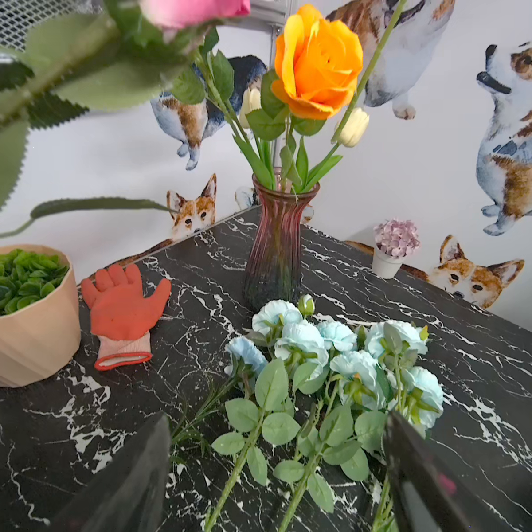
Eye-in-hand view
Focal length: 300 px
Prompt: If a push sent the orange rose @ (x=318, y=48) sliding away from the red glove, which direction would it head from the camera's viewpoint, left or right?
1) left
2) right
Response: 2

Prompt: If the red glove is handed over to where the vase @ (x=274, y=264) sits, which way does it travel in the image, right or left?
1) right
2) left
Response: 1

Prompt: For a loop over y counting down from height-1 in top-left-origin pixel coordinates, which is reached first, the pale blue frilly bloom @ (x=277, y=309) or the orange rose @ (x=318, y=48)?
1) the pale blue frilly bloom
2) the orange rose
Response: 1

